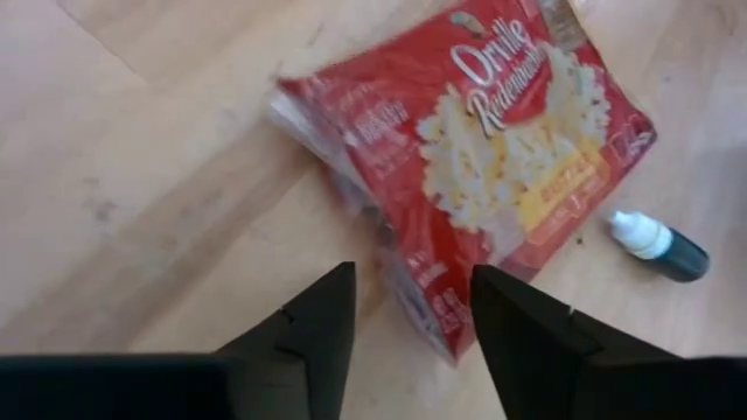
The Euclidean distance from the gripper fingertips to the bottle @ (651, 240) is 11 cm.
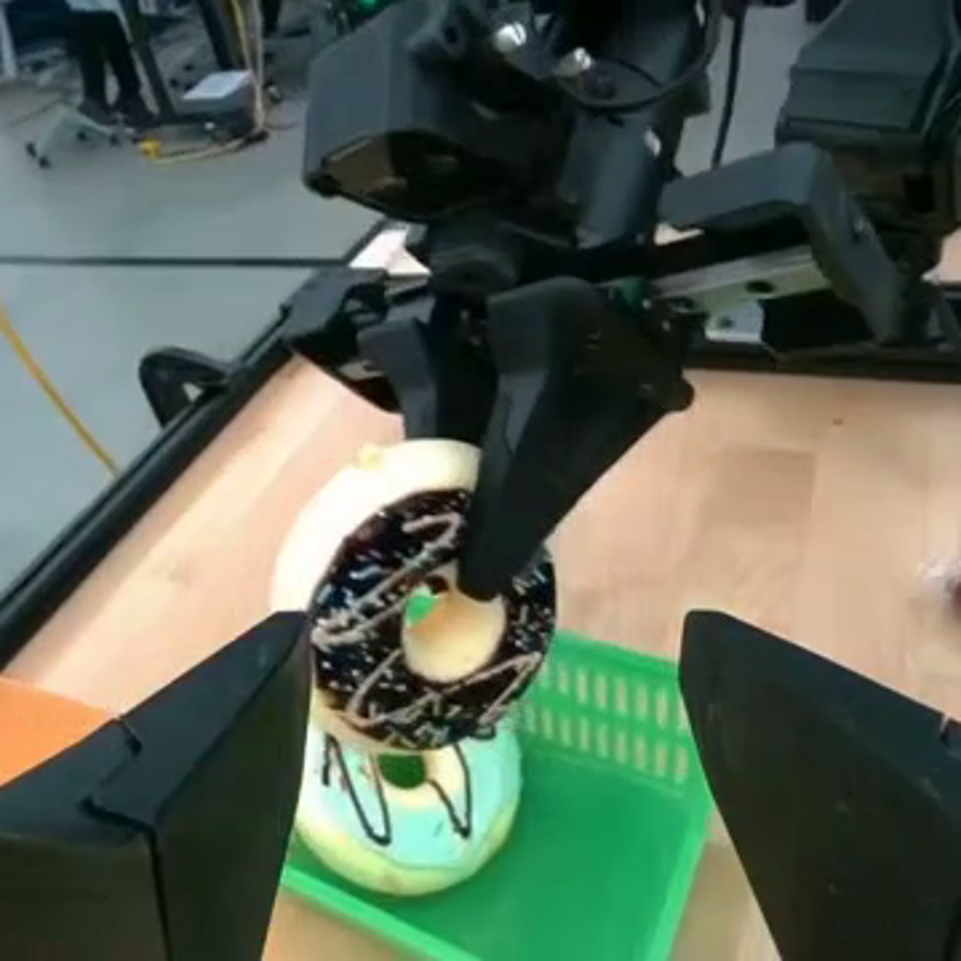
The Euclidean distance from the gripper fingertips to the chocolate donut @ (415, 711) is 11 cm.
